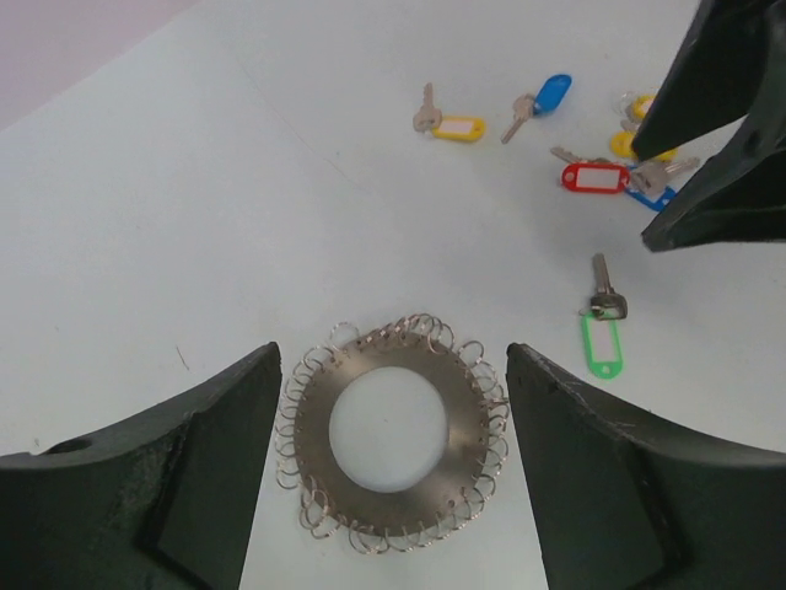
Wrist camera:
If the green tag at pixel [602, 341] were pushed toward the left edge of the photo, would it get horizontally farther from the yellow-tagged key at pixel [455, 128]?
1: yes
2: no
2
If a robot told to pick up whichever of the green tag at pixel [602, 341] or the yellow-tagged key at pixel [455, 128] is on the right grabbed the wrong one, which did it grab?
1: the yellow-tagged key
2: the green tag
1
